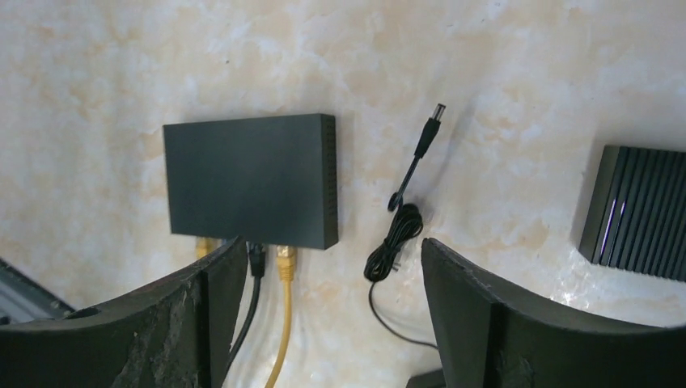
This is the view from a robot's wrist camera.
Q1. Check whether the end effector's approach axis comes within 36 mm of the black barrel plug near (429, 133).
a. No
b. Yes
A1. a

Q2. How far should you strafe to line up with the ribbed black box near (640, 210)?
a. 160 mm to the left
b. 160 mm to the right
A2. b

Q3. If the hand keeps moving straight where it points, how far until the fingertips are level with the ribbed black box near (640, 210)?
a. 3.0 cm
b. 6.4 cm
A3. a

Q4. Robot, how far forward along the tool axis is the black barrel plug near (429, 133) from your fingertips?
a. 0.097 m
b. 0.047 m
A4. a

